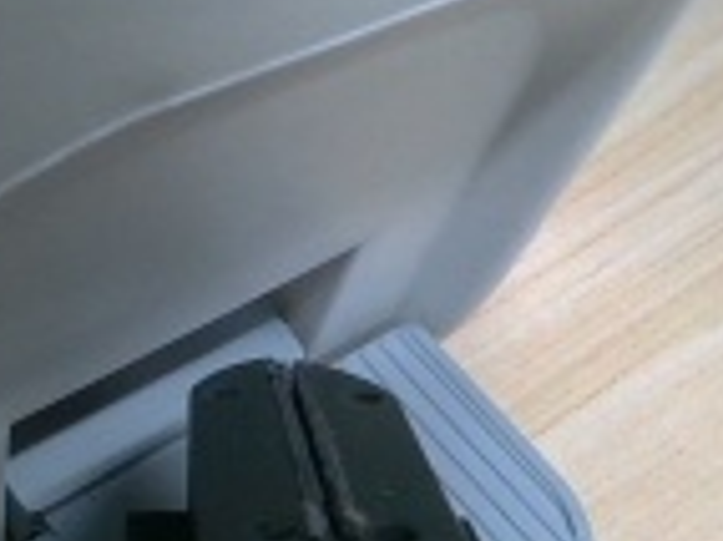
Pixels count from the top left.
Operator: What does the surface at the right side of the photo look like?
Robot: It is a light surface with a pale wood grain.
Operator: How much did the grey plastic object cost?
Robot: Can't tell from the photo.
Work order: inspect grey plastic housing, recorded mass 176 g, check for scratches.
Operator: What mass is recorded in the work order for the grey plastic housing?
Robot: The recorded mass is 176 g.
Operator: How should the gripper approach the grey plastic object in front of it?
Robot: Move in slowly and gently so the jaws don't knock or scratch the plastic.
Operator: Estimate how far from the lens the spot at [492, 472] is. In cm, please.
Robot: 10.8 cm
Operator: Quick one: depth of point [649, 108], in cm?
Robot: 19.7 cm
